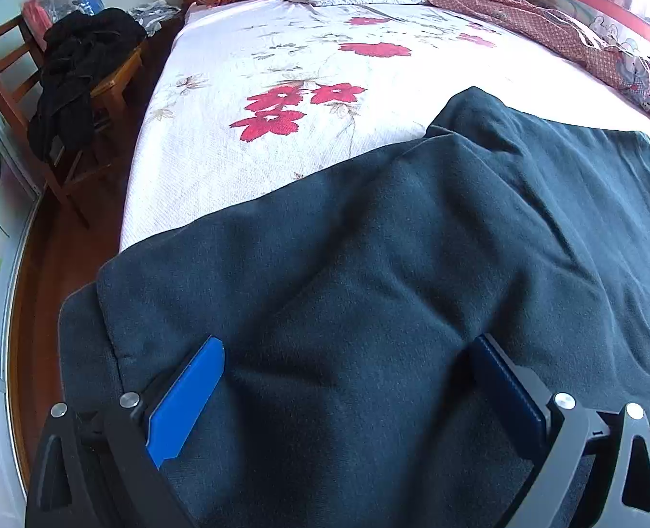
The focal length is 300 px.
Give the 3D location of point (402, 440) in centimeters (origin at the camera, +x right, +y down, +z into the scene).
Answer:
(2.3, 5.5, 7.9)

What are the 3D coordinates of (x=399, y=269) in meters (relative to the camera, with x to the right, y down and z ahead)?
(0.028, 0.002, 0.110)

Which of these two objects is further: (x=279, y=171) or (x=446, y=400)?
(x=279, y=171)

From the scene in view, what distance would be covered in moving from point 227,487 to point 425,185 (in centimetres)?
14.7

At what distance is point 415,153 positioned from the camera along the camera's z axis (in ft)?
0.473

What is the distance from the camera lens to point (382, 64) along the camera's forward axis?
29.6 centimetres

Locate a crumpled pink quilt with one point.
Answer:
(563,30)

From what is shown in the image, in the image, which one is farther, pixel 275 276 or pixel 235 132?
pixel 235 132

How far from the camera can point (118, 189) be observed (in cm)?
89.5

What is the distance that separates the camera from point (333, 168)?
15.8 cm

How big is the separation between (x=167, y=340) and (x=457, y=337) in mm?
109

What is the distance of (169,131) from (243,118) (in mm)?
73

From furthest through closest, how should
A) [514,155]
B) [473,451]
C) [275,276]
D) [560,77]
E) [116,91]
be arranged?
[116,91] → [560,77] → [514,155] → [275,276] → [473,451]

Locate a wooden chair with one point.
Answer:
(15, 102)

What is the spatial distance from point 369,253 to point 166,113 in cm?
27.2

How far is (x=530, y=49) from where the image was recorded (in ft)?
1.505

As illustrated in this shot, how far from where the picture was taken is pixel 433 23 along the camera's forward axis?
489 millimetres

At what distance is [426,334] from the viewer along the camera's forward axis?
0.315 feet

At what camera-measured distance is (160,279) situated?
11.2 centimetres

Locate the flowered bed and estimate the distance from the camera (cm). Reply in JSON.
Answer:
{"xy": [274, 78], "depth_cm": 27.4}
